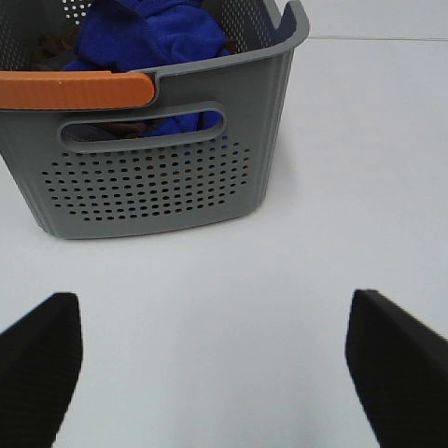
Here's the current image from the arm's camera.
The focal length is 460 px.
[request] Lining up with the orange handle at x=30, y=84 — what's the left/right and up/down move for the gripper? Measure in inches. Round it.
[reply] Left 4 in and up 2 in
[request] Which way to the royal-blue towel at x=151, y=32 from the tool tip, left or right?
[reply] Left
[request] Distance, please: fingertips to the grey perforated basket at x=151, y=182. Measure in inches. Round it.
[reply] 11 in
